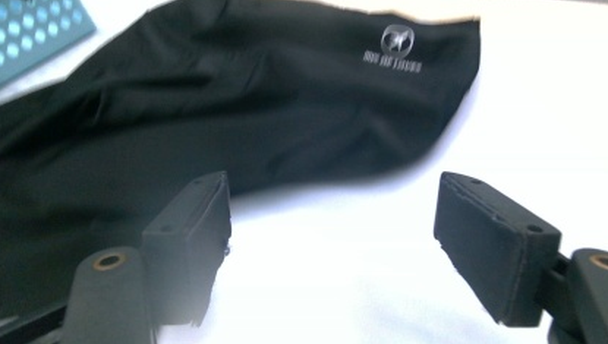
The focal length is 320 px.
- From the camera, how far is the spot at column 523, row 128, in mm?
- ~190 mm
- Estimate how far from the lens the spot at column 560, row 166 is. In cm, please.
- ~17.0 cm
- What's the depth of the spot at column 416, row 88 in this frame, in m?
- ~0.207 m
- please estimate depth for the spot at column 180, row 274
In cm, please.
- ~6.5 cm
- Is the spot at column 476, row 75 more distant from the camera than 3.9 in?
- yes
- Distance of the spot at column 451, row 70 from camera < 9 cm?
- no
